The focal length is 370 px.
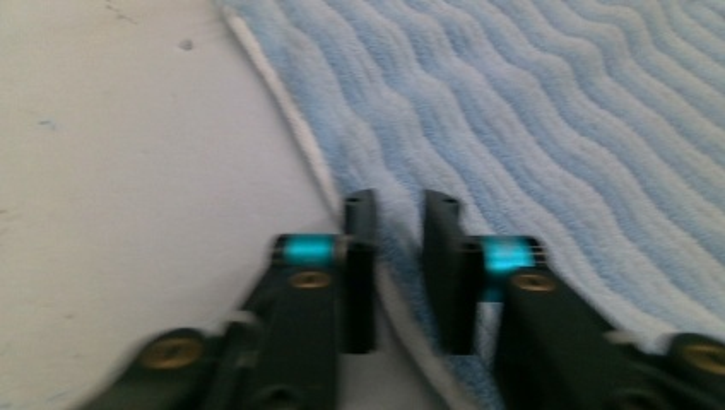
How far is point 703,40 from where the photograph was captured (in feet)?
0.599

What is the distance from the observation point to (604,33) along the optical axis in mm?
180

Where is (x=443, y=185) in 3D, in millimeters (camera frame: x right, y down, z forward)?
(28, -7, 128)

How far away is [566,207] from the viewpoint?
127 mm

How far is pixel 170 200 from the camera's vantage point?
117 millimetres

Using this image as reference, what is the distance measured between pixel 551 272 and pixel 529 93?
0.352 ft

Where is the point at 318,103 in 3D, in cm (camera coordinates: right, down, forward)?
(-1.7, -3.9, 14.3)

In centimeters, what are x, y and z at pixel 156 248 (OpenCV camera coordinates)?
(-6.1, 1.3, 10.9)

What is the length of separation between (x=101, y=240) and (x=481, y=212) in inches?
4.64

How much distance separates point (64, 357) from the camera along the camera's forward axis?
93 millimetres

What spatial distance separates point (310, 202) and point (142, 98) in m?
0.078

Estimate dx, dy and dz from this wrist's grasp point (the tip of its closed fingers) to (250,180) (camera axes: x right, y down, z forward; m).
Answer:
(-0.047, -0.016, 0.010)

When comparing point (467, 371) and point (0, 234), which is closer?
point (467, 371)

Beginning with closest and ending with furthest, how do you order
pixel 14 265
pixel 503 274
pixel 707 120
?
pixel 503 274 → pixel 14 265 → pixel 707 120

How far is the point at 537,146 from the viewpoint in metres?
0.140

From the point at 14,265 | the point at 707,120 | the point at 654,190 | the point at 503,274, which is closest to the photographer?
the point at 503,274

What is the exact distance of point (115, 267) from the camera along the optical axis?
105 mm

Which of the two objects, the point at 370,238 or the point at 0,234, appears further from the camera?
the point at 0,234

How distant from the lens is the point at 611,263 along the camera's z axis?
117 mm

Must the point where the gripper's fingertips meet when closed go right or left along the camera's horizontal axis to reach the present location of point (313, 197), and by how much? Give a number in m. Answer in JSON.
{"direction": "left", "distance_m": 0.026}

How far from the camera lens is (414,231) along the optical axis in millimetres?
100

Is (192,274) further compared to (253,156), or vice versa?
(253,156)

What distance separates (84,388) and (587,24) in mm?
243

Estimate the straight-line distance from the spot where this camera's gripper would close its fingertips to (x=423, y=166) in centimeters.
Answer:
3.0

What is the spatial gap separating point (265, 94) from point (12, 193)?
0.087 meters

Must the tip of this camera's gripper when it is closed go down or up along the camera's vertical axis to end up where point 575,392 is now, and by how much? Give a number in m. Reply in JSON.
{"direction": "down", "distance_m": 0.016}
